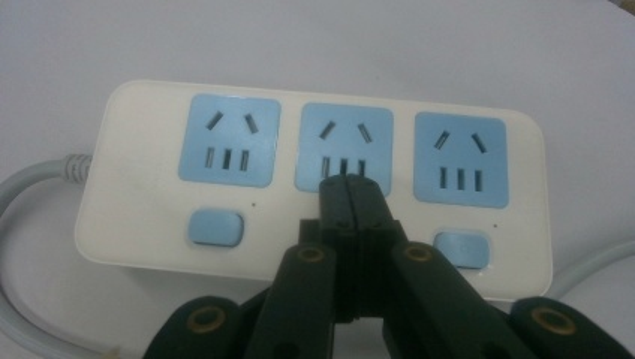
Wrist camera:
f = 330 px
Operator: The blue button at (214, 228): how wide? Use a full sentence.
Robot: The blue button at (214, 228) measures 11 mm across.
Operator: How far into the scene is the blue button at (214, 228), counting from the camera? Use a full sentence.
Robot: The depth of the blue button at (214, 228) is 106 mm.
Operator: What's the end-to-end length of the blue button at (214, 228)? Use a full sentence.
Robot: The overall length of the blue button at (214, 228) works out to 18 mm.
